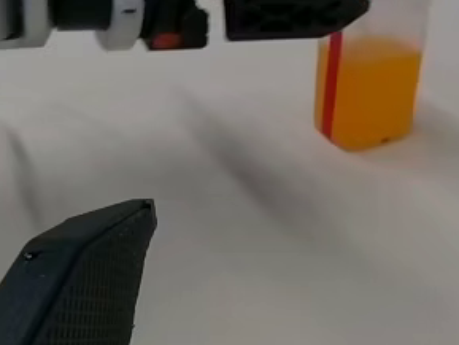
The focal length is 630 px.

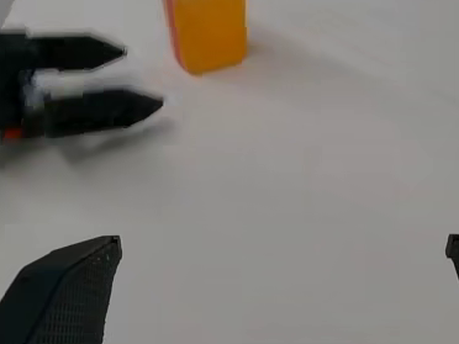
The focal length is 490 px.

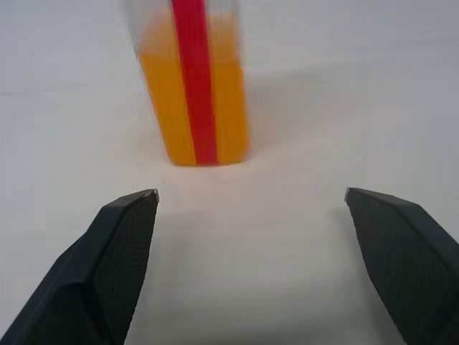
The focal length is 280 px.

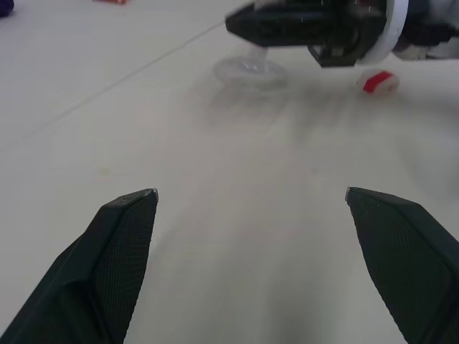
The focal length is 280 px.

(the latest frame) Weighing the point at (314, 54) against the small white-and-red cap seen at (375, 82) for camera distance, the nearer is the point at (314, 54).
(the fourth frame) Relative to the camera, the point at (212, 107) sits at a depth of 28.6 cm.
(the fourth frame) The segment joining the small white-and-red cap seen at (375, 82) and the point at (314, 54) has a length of 12.3 cm.
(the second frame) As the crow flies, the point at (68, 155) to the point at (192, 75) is 11.7 cm.
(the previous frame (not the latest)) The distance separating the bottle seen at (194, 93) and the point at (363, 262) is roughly 8.7 cm.
